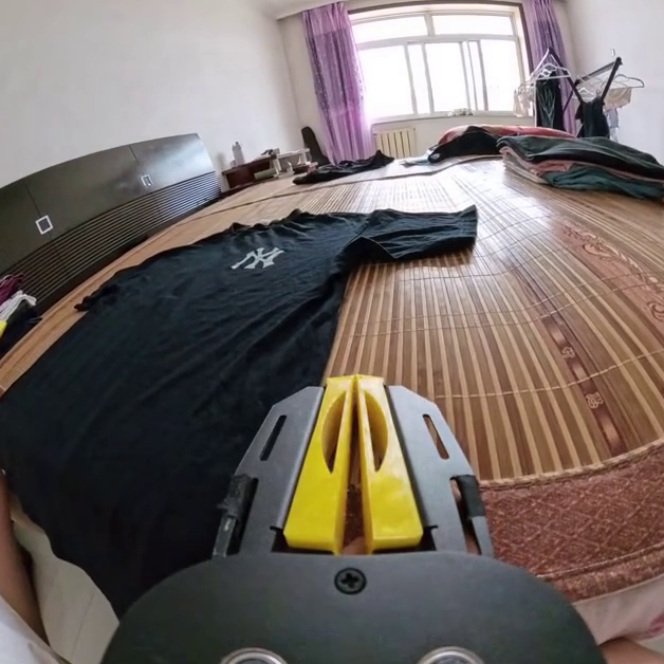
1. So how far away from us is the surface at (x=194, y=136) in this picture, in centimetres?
210.5 cm.
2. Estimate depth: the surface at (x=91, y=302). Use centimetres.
65.9 cm.
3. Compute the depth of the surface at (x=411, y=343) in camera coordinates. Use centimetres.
25.7 cm.
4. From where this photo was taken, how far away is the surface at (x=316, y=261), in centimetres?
46.7 cm.
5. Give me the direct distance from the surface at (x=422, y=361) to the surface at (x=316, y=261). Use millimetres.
286 mm.
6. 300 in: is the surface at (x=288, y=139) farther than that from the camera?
No.
